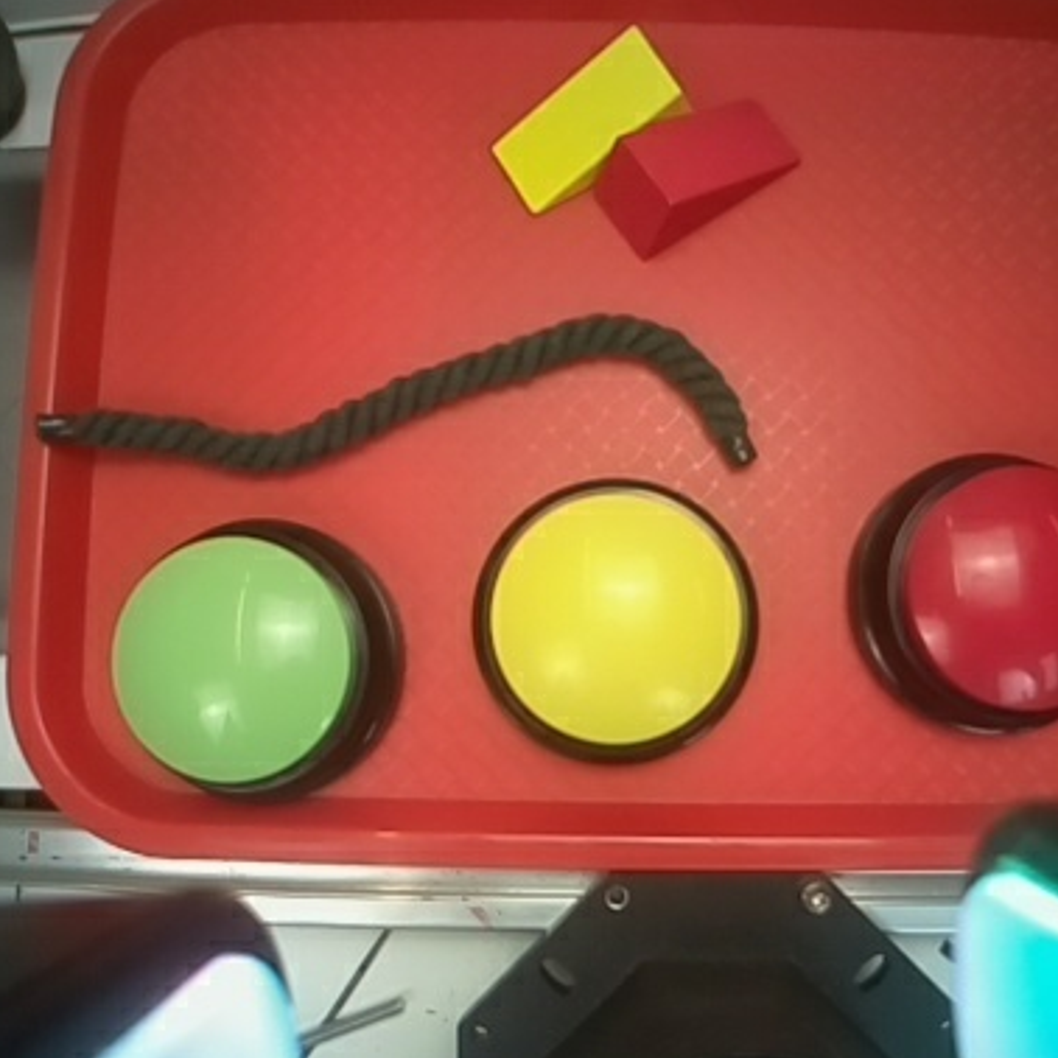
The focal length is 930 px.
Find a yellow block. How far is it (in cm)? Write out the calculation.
Pixel: (583, 121)
Edges: (512, 186), (661, 63)
Apparent size = √((661 − 512)² + (186 − 63)²) = 193 px
Real size ≈ 6.3 cm
Distance from the camera = focal length × real size ÷ apparent size = 930 × 6.3 ÷ 193 = 30.4 cm
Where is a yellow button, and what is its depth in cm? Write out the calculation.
Pixel: (617, 622)
Edges: (477, 622), (751, 622)
Apparent size = 751 − 477 = 274 px
Real size ≈ 7.9 cm
Distance from the camera = focal length × real size ÷ apparent size = 930 × 7.9 ÷ 274 = 26.8 cm
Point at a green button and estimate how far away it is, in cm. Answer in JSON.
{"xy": [242, 661], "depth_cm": 25.9}
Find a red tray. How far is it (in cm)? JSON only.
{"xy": [1045, 188], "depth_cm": 31.1}
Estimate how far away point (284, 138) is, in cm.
30.7
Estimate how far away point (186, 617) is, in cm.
26.1
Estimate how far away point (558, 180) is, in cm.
29.7
